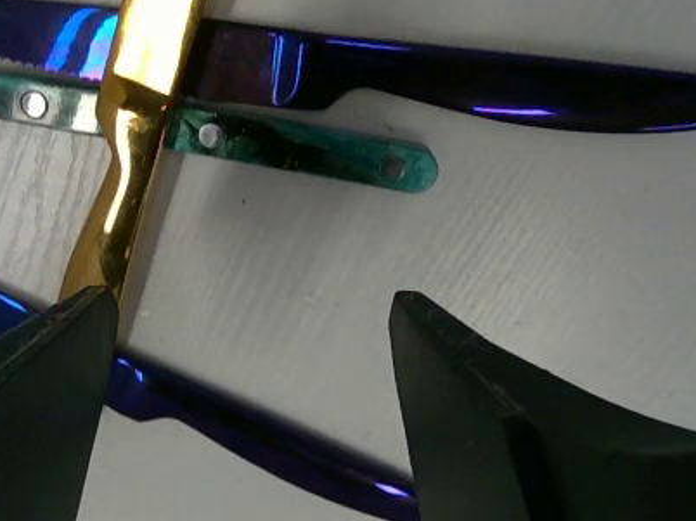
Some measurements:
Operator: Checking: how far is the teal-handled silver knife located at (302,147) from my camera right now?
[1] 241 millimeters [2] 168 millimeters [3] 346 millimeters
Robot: 2
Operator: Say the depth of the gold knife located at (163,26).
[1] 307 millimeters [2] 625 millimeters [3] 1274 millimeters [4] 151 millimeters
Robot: 4
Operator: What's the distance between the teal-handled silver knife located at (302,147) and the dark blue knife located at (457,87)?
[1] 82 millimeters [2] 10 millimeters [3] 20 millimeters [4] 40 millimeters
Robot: 4
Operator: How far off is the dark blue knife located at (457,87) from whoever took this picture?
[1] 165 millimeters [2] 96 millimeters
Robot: 1
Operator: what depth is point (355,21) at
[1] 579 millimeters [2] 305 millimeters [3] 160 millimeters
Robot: 3
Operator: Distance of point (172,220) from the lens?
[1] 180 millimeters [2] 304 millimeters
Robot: 1
